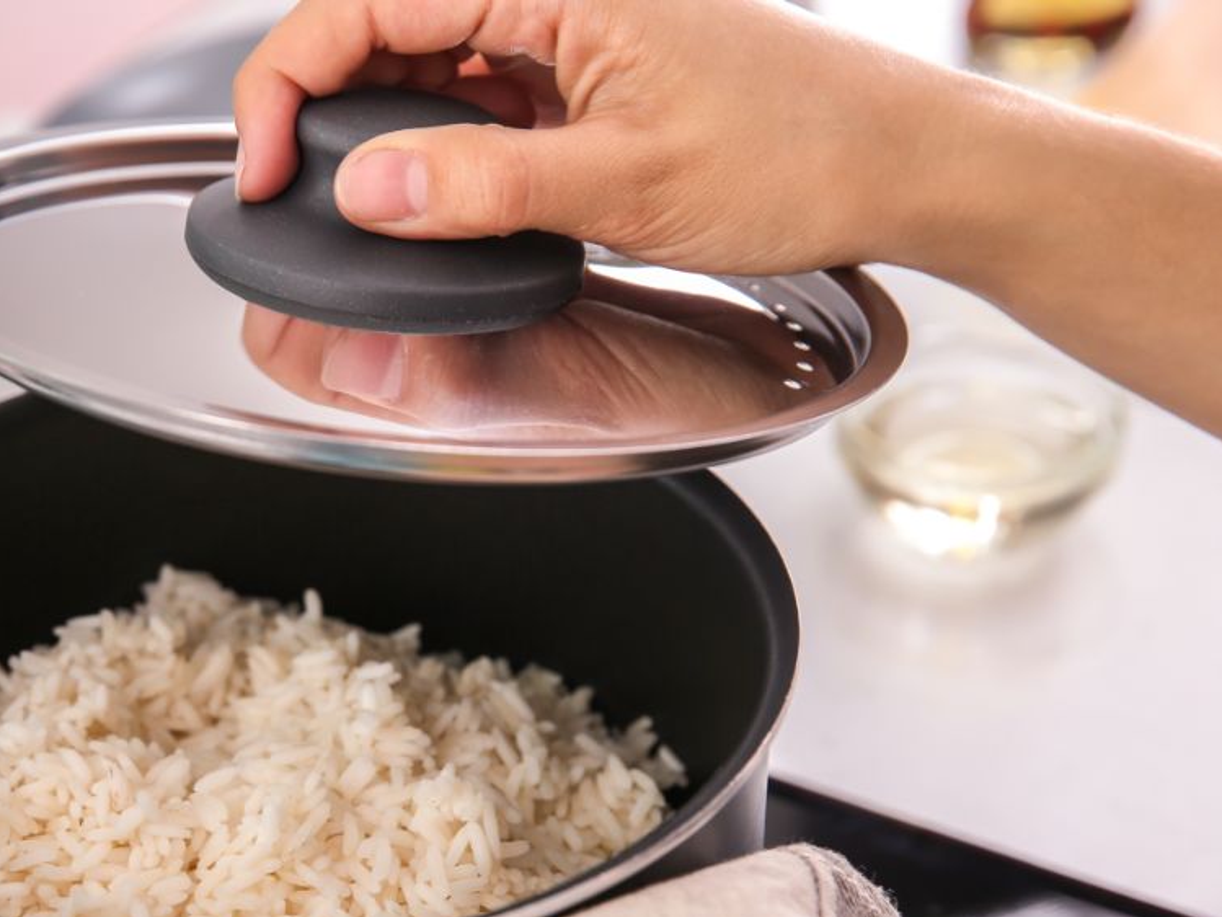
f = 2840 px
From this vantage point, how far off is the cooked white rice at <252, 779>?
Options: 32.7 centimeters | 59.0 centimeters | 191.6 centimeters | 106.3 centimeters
59.0 centimeters
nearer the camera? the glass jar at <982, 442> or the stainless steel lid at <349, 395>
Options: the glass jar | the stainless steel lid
the stainless steel lid
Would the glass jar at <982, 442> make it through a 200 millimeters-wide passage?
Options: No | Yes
Yes
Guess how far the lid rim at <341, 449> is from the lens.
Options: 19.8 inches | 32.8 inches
19.8 inches
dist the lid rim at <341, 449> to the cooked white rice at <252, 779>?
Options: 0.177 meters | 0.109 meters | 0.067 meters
0.109 meters
